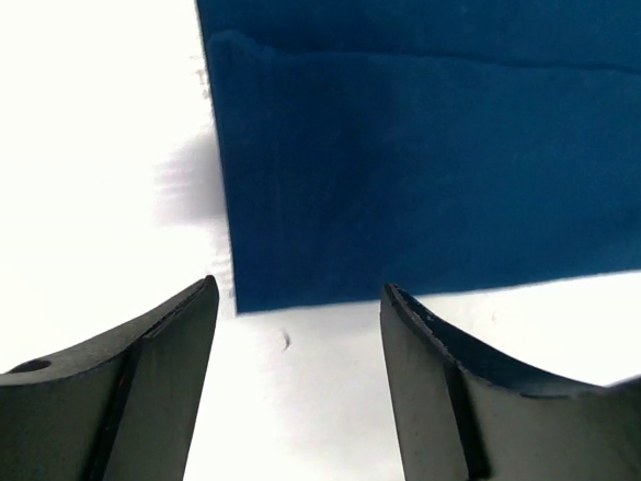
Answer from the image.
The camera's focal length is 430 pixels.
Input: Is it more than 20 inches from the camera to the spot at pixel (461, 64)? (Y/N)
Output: N.
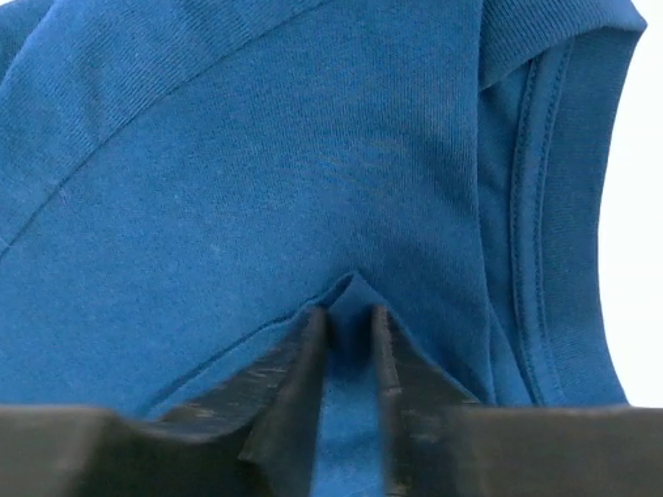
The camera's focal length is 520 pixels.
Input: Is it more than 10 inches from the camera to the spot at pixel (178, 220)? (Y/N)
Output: N.
